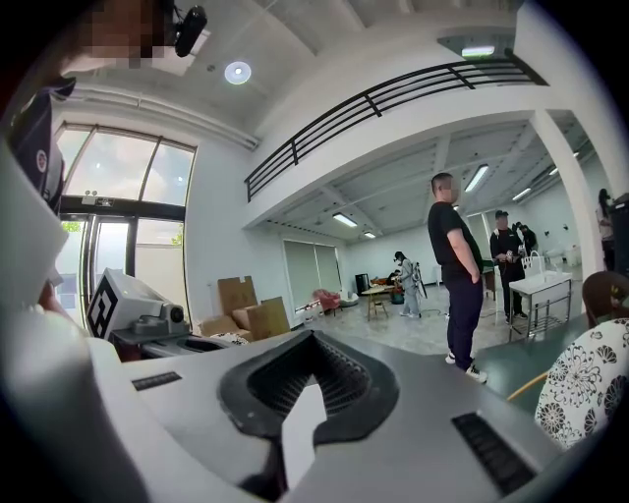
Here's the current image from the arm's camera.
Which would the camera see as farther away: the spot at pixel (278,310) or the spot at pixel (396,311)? spot at pixel (396,311)
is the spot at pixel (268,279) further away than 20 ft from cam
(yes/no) no
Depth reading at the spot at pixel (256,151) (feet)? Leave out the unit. 10
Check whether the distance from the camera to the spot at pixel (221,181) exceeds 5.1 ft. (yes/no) yes
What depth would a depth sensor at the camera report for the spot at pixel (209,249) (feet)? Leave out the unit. 8
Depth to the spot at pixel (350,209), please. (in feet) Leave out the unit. 11
